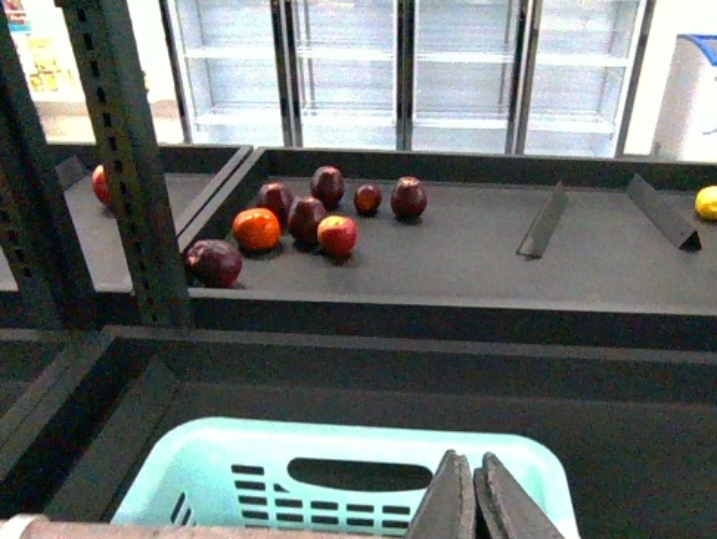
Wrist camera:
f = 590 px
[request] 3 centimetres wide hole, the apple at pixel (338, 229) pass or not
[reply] No
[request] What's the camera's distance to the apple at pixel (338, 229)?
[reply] About 108.7 centimetres
